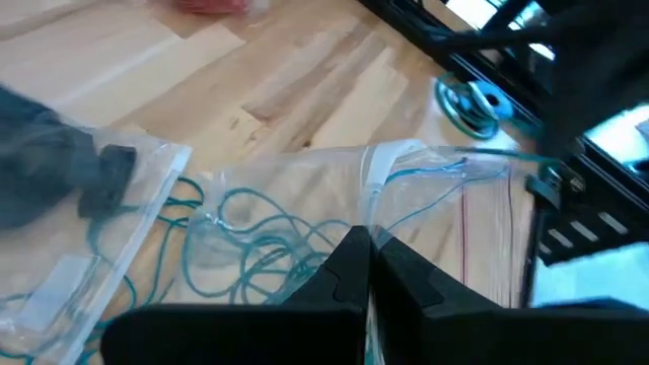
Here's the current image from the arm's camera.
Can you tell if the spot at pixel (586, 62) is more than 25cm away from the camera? nope
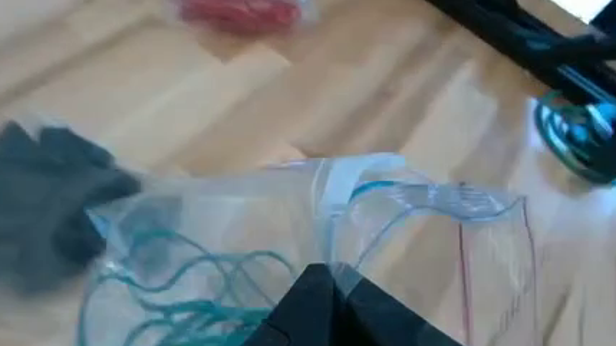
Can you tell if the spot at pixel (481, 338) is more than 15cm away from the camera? yep
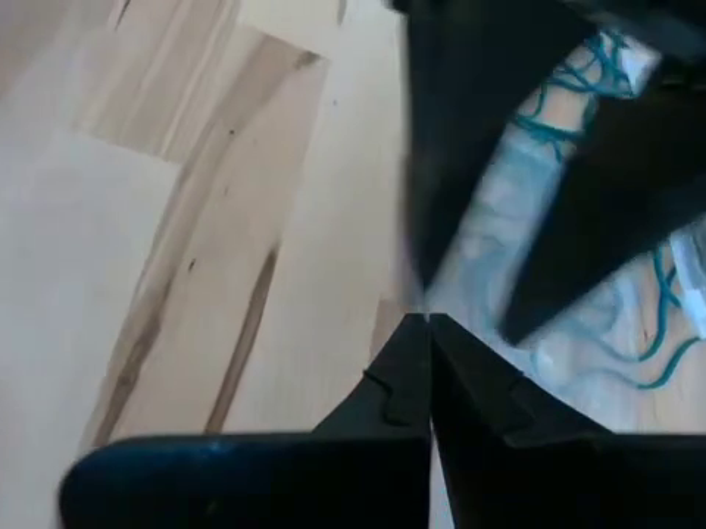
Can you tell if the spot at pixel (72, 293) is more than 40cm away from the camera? nope
